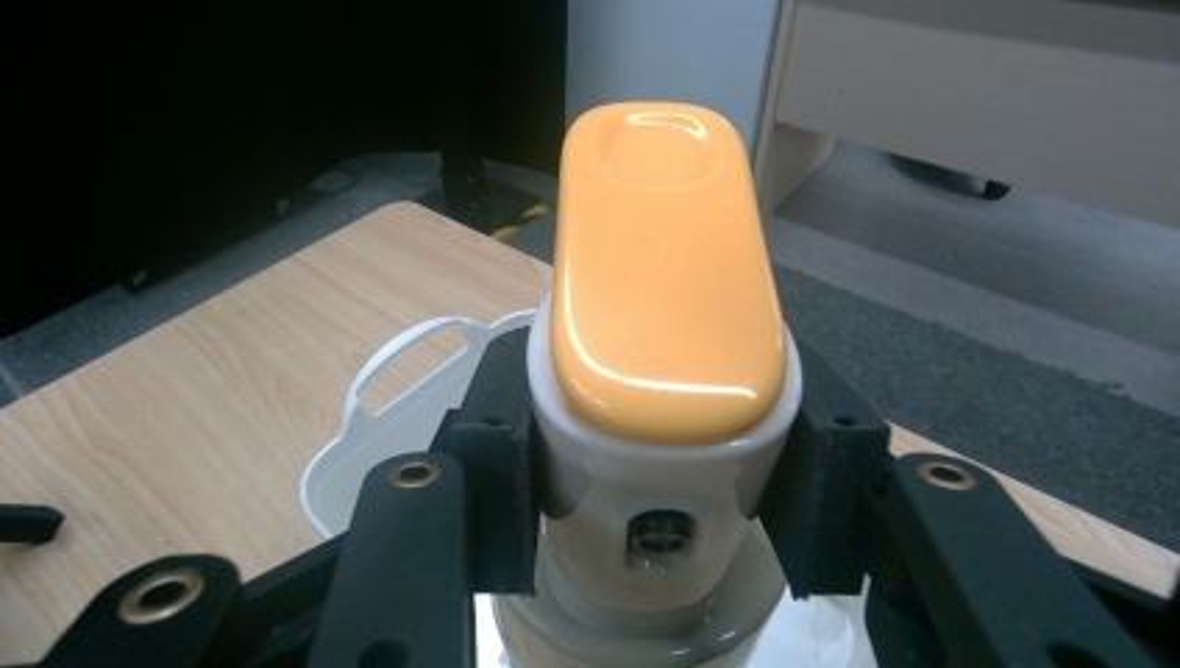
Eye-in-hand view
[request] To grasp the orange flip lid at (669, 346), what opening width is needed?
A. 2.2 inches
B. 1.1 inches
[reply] B.
